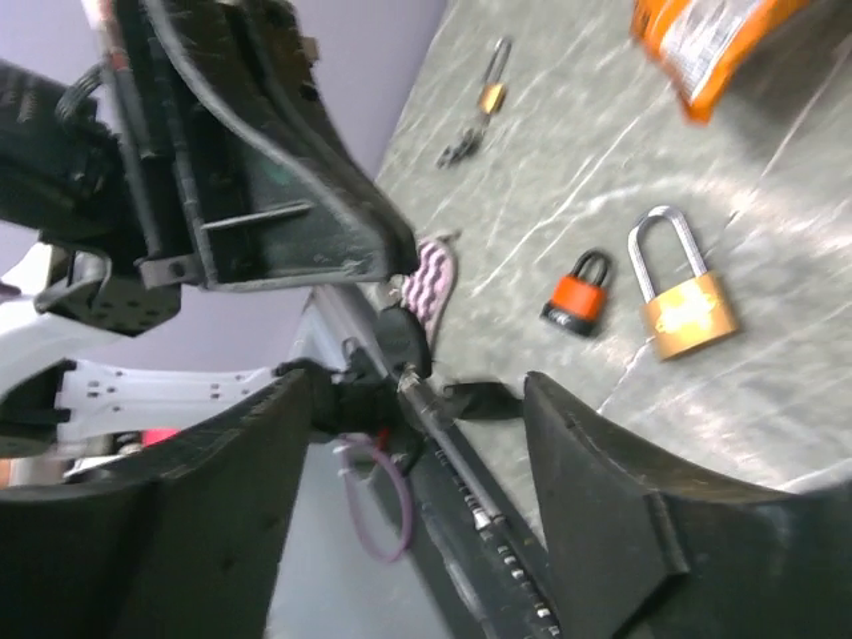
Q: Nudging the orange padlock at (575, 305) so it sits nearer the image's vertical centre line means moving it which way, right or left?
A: Left
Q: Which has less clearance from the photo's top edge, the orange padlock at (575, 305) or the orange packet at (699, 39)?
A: The orange packet
